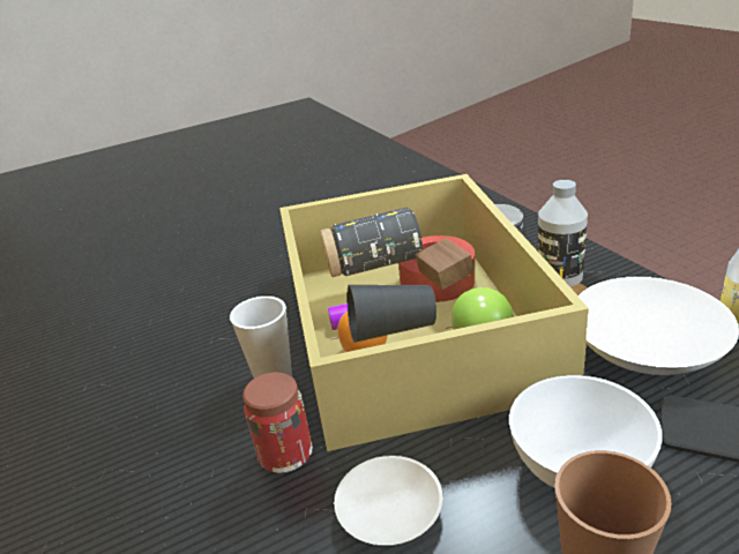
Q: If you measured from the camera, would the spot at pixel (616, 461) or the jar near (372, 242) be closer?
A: the spot at pixel (616, 461)
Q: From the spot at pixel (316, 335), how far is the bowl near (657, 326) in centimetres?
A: 44.9cm
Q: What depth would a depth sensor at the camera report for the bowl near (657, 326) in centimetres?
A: 82.2cm
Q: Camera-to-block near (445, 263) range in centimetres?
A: 85.6cm
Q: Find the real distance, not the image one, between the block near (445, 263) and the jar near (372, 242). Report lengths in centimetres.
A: 10.4cm
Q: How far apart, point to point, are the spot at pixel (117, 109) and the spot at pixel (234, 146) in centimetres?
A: 132.1cm
